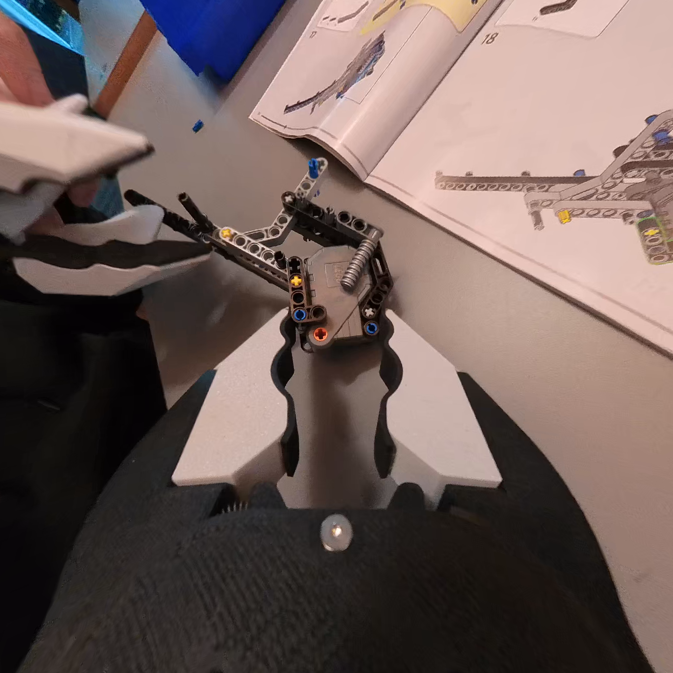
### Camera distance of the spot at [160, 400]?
~265 mm.

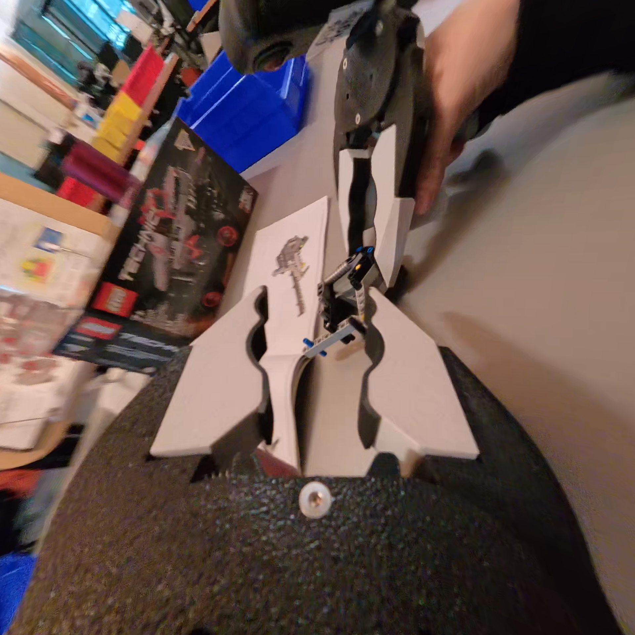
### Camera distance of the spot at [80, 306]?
~273 mm.

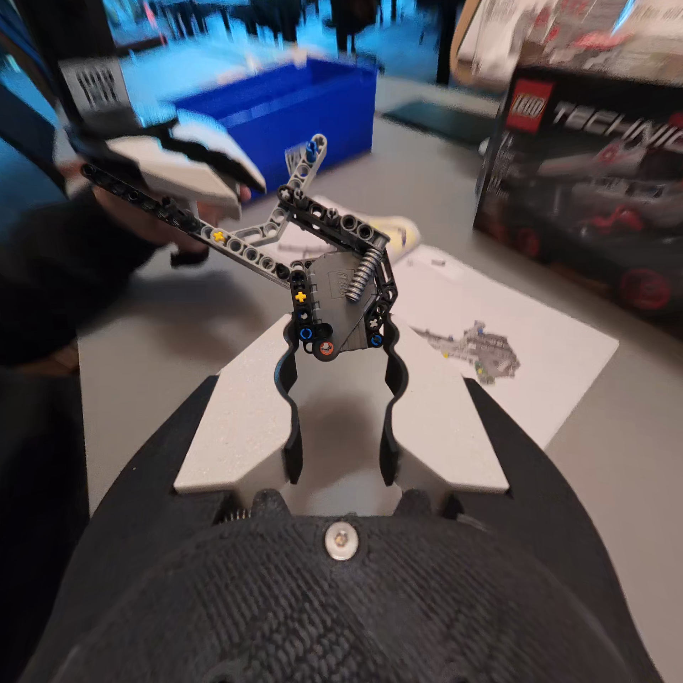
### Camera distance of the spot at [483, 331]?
~247 mm.

